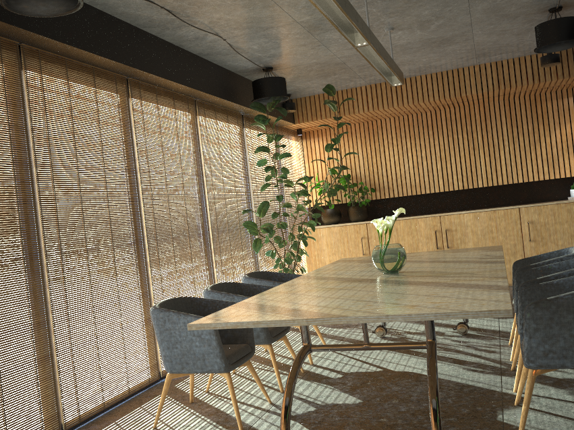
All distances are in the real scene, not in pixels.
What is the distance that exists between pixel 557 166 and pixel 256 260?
5.26 metres

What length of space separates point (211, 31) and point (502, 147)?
607cm

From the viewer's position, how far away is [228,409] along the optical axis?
4828 millimetres

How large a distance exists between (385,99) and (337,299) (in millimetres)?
6423

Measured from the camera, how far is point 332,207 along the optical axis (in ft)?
35.5

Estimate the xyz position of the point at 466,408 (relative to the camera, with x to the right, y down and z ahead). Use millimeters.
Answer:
(1281, 1382, 4313)

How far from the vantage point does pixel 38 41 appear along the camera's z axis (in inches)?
180

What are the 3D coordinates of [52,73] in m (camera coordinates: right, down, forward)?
(-1.94, -1.17, 4.89)

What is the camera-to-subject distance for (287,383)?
12.4 ft

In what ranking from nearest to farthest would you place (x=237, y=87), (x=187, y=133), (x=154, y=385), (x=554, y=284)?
(x=554, y=284)
(x=154, y=385)
(x=187, y=133)
(x=237, y=87)

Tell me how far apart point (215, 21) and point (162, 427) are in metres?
3.79

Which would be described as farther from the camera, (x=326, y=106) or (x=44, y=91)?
(x=326, y=106)

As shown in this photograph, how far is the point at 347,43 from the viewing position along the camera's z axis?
7229 mm

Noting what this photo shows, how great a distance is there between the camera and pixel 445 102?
9.76 metres

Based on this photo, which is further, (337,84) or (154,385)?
(337,84)

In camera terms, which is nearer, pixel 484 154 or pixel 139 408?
pixel 139 408

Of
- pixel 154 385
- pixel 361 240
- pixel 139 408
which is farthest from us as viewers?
pixel 361 240

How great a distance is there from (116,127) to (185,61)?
1.40 meters

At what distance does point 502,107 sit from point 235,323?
8210 mm

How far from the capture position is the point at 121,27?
5.50m

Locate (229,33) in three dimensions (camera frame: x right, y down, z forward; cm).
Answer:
(-61, -192, 630)

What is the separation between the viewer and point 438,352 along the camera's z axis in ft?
19.6

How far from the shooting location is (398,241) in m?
10.3
